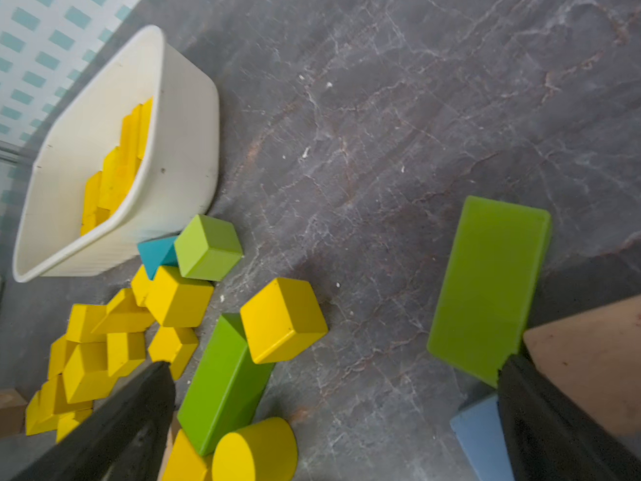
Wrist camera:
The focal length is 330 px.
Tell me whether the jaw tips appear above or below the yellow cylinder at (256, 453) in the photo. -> above
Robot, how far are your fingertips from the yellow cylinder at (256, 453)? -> approximately 92 millimetres
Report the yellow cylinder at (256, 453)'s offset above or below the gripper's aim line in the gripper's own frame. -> 81 millimetres down
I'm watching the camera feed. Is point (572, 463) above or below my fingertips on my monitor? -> below
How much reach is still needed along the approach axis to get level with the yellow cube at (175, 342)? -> approximately 98 millimetres
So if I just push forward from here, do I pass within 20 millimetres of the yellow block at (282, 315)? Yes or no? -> no
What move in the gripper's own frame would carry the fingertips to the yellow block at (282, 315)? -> 25 millimetres to the left, 32 millimetres down, 59 millimetres forward
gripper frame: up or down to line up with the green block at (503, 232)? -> up
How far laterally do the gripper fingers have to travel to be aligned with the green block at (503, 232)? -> 60 millimetres to the right
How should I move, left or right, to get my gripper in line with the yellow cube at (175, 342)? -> left
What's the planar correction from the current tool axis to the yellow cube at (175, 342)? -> 109 millimetres to the left, 95 millimetres down
